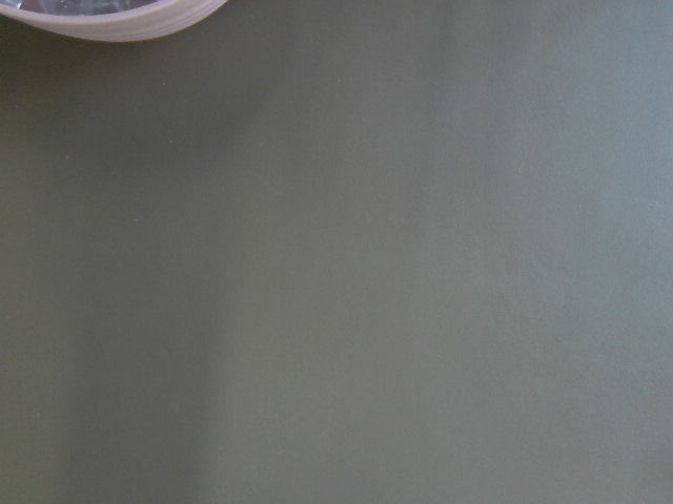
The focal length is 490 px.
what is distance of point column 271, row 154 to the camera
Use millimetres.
309
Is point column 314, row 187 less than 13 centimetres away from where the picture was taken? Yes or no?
No
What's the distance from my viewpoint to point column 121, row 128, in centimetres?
30.3
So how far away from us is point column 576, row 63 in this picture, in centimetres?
32.1
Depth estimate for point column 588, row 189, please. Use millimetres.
324
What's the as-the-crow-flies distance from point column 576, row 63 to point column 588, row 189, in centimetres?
8.4
